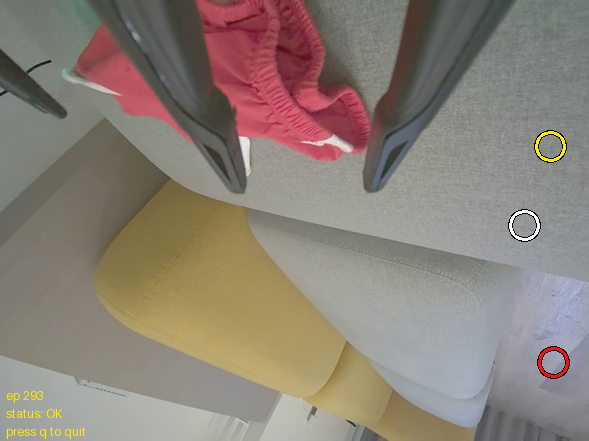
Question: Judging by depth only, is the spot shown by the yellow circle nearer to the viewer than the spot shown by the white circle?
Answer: yes

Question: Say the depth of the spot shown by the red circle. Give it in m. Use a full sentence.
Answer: From the viewpoint of this photo, the spot shown by the red circle is 1.269m away.

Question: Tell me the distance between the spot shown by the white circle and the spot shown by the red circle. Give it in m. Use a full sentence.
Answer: The straight-line distance between the spot shown by the white circle and the spot shown by the red circle is 1.567m.

